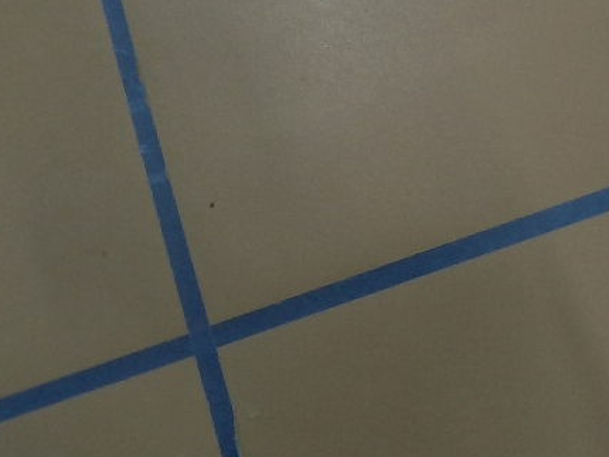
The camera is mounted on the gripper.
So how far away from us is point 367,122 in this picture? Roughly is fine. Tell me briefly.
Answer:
30 cm or so.
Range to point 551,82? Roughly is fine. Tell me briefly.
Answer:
Estimated at 29 cm.
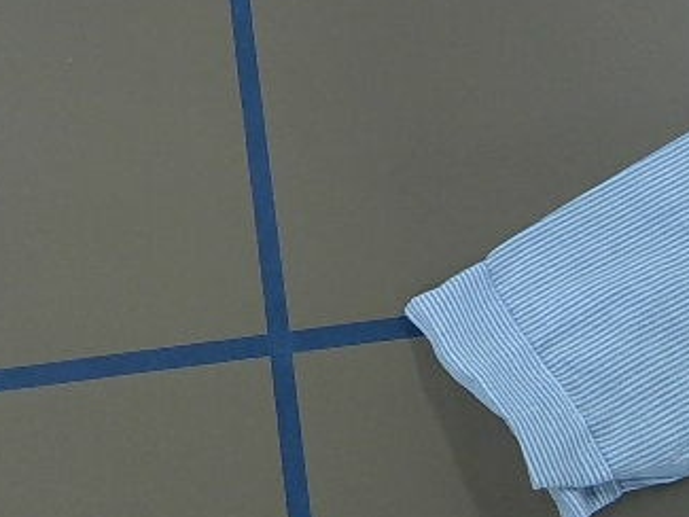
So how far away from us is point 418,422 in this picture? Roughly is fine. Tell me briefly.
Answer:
43 cm or so.
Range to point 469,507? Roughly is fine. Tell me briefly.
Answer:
Estimated at 43 cm.
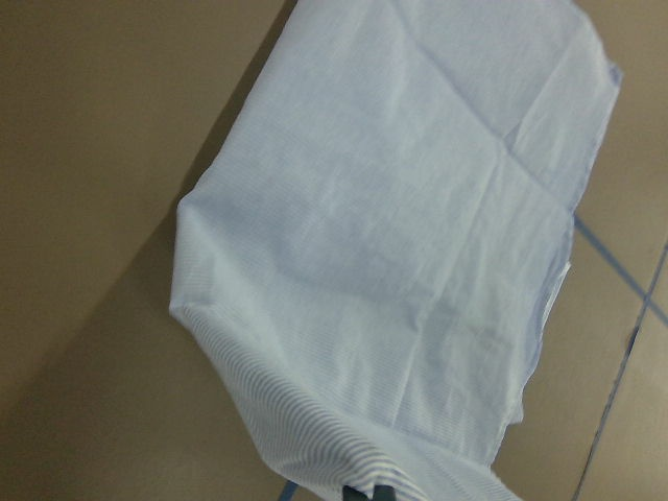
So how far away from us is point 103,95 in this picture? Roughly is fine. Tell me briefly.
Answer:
27 cm or so.
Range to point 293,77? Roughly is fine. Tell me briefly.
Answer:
Estimated at 32 cm.
